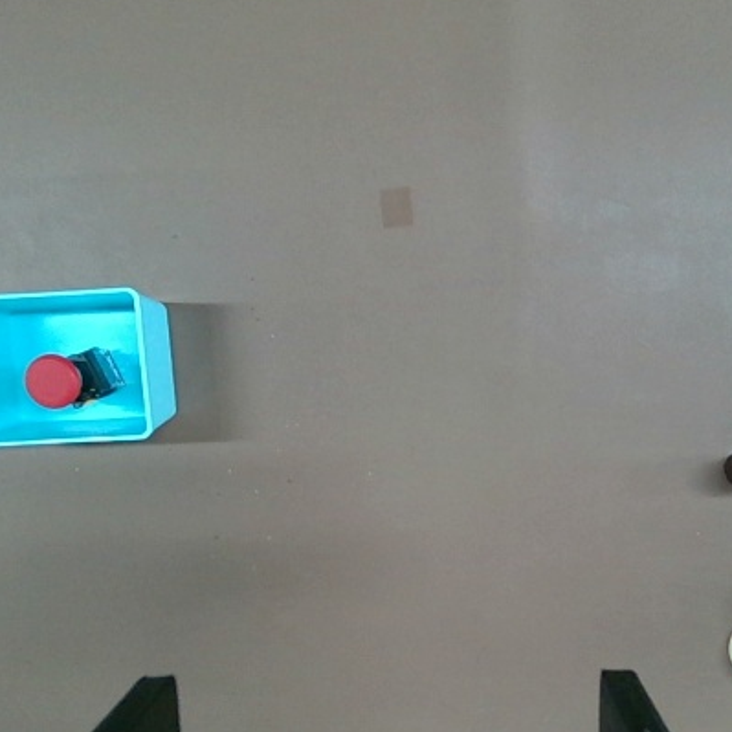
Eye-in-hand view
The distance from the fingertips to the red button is 43.5 cm.
